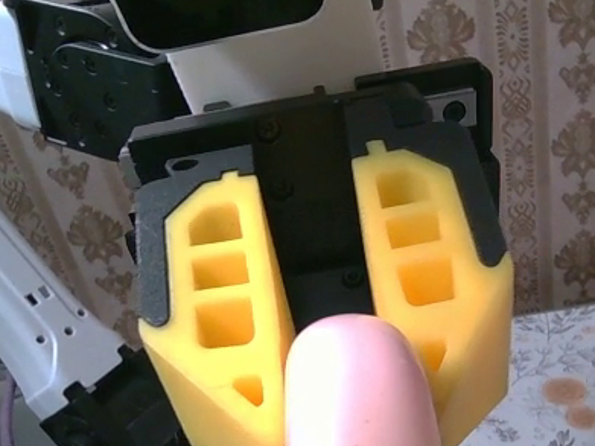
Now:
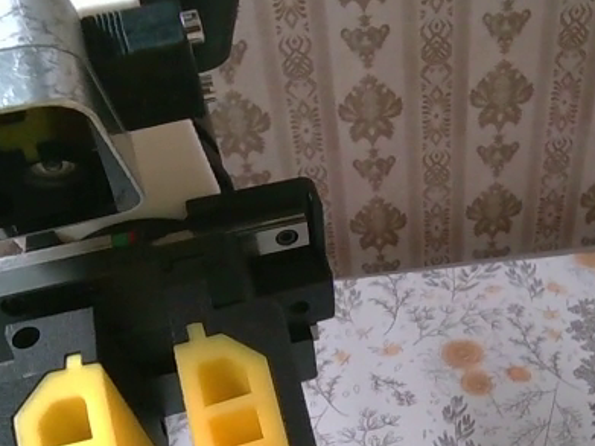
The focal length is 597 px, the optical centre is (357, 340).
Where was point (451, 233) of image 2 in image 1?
[540, 283]
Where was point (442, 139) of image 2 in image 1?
[526, 190]
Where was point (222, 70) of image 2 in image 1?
hidden
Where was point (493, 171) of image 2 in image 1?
[580, 218]
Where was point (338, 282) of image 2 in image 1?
hidden
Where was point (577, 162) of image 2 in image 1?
out of view
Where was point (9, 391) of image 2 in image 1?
moved
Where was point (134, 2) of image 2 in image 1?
out of view
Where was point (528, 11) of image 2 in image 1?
out of view
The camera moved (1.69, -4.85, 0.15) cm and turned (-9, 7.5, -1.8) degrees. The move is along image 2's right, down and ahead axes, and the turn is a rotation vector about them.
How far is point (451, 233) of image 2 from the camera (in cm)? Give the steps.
Match in image 1: (540, 283)
Lens distortion: small
Without the rotation = (540, 283) rotated by (9, -7.5, 1.8) degrees = (464, 194)
Shift in y = 194 − 233 = -39 px
Pixels from centre = 194 − 340 = -146 px
Depth = (focal length × move down − pixels from centre × move ahead) ÷ shift = (597 × (-4.85) − (-146) × 0.15) ÷ (-39) = (-2895.45 − (-21.9)) ÷ (-39) = -2873.55 ÷ (-39) = 73.7 cm
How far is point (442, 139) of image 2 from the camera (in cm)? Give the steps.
Match in image 1: (526, 190)
Lens distortion: small
Without the rotation = (526, 190) rotated by (9, -7.5, 1.8) degrees = (457, 96)
Shift in y = 96 − 139 = -43 px
Pixels from centre = 96 − 340 = -244 px
Depth = (focal length × move down − pixels from centre × move ahead) ÷ shift = (597 × (-4.85) − (-244) × 0.15) ÷ (-43) = (-2895.45 − (-36.6)) ÷ (-43) = -2858.85 ÷ (-43) = 66.5 cm
